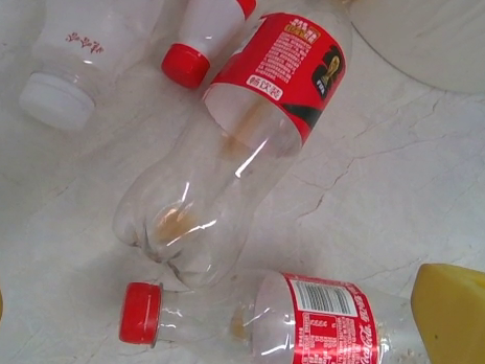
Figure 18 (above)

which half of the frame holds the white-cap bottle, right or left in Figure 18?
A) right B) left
B)
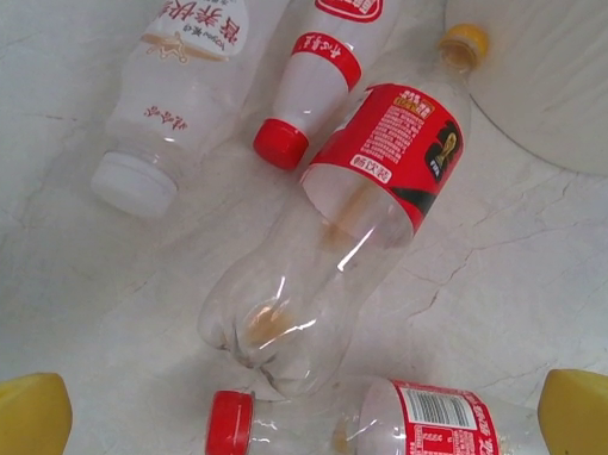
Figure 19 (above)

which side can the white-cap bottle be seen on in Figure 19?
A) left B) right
A)
